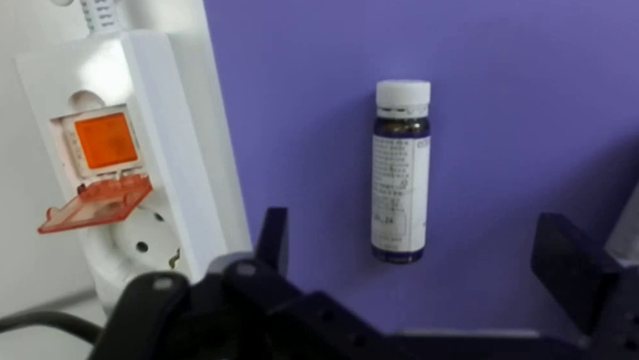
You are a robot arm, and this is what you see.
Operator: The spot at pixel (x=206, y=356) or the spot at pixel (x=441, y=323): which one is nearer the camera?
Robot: The spot at pixel (x=206, y=356)
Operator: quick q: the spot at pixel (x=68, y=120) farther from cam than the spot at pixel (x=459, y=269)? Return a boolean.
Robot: False
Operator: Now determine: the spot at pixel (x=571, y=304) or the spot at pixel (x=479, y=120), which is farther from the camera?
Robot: The spot at pixel (x=479, y=120)
